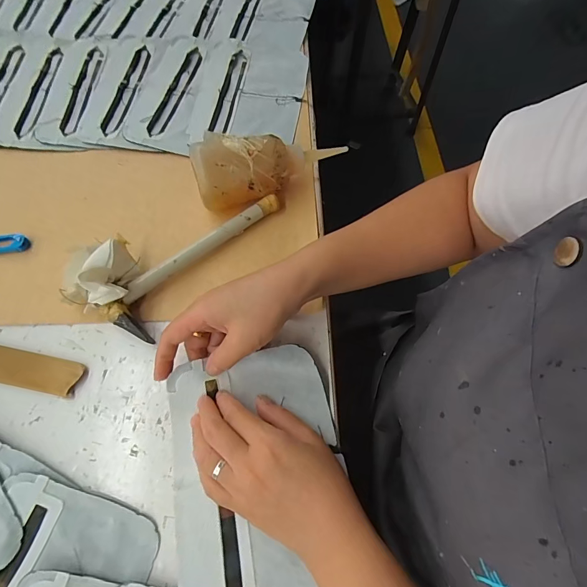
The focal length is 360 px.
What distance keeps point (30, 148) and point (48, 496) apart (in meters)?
0.367

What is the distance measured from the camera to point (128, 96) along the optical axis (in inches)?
18.02

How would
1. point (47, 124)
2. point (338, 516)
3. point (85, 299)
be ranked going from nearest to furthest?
1. point (338, 516)
2. point (85, 299)
3. point (47, 124)

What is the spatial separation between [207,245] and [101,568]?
0.265 meters

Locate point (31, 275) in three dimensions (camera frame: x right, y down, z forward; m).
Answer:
(-0.256, -0.018, 0.353)

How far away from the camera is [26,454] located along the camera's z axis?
28.3 cm

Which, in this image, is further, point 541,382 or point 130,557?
point 130,557

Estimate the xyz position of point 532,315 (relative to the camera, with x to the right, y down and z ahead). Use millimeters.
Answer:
(119, 11, 180)

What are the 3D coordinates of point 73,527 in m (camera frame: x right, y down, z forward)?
(-0.161, 0.171, 0.264)

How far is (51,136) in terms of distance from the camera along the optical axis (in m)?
0.420

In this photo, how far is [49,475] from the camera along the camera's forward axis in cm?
27.4

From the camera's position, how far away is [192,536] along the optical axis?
26.4 cm

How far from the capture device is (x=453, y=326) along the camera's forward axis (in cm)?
23.0

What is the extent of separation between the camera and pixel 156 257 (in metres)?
0.371

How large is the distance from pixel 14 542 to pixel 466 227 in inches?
16.68

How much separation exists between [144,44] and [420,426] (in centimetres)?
56.7

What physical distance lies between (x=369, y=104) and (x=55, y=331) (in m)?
1.476

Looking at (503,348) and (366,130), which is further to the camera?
(366,130)

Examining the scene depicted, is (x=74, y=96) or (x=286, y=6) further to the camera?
(x=286, y=6)

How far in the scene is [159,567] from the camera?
256mm

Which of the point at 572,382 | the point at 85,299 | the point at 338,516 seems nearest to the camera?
the point at 572,382

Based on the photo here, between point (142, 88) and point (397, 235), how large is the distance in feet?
1.257

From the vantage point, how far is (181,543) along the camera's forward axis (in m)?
0.263
